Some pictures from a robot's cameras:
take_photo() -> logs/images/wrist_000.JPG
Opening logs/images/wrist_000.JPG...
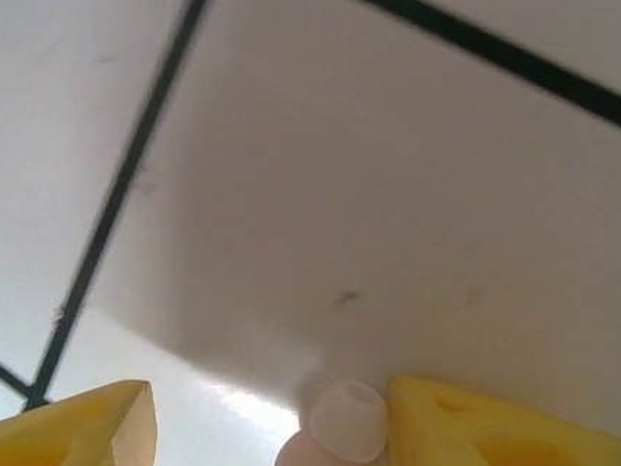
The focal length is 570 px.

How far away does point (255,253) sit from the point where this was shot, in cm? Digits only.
9.6

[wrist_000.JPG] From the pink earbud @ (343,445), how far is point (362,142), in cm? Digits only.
4.7

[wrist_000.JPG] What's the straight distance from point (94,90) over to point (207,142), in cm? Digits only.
2.3

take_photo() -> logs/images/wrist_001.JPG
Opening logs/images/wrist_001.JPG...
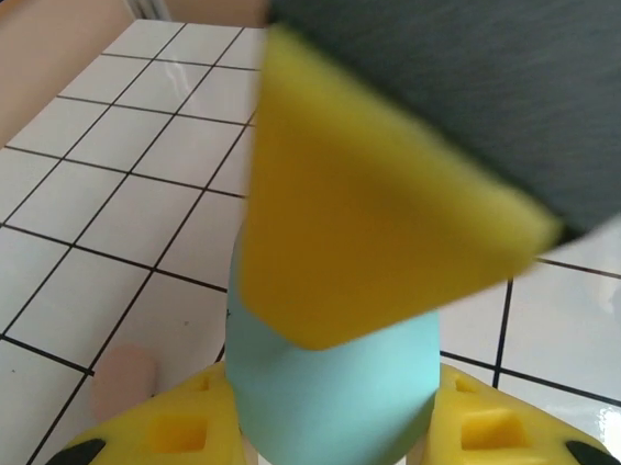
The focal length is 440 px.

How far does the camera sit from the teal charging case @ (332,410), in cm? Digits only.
7.4

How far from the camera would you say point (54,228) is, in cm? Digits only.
45.0

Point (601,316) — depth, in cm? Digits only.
31.4

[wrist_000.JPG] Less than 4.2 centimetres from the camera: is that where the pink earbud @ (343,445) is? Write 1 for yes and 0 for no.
0

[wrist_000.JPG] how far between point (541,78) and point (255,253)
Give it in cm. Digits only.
5.1

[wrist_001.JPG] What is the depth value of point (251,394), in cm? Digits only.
7.7

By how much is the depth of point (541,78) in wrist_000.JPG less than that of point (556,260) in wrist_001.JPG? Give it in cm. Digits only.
26.5

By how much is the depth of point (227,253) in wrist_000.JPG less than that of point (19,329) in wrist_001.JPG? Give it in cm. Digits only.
28.7

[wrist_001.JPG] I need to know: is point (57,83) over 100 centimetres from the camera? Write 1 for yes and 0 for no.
0

